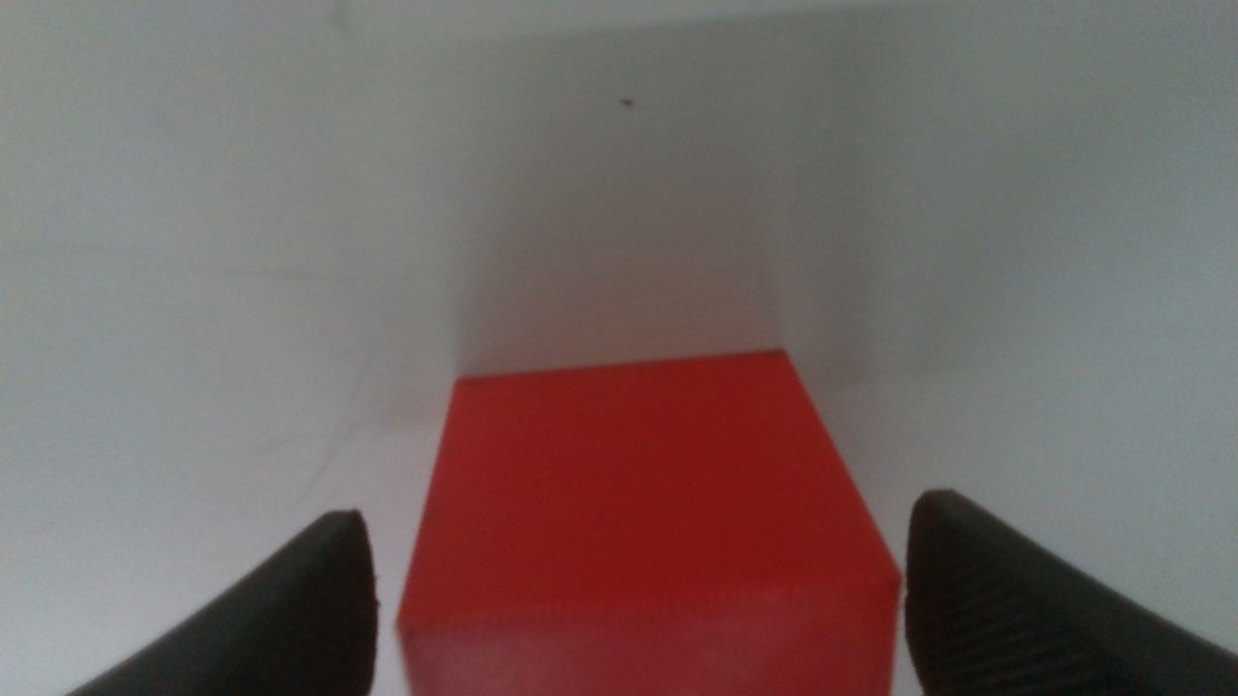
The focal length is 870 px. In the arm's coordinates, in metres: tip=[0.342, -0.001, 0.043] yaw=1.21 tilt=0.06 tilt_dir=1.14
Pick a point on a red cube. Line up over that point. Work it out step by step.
Red cube: at (650, 557)
Going straight down, the gripper lands at: (641, 473)
Error right in the image ≈ -0.002 m
Error up in the image ≈ 0.016 m (as if seen from straight overhead; perspective puts the point's pixel below the landing spot)
Image right, in the arm's axes = (cos(yaw), sin(yaw)) = (cos(1.21), sin(1.21)) = (0.353, 0.936)
Image up, in the arm's axes = (-sin(yaw), cos(yaw)) = (-0.936, 0.353)
Move = error right × image right + error up × image up = -0.002 × (0.353, 0.936) + 0.016 × (-0.936, 0.353) = (-0.016, 0.004) m
Goal = tip + move = (0.342, -0.001) + (-0.016, 0.004) = (0.326, 0.003) m
Distance to move = √((-0.016)² + 0.004²) = 0.016 m
Lined up already (within 0.02 m)? 0.016 < 0.02, so yes
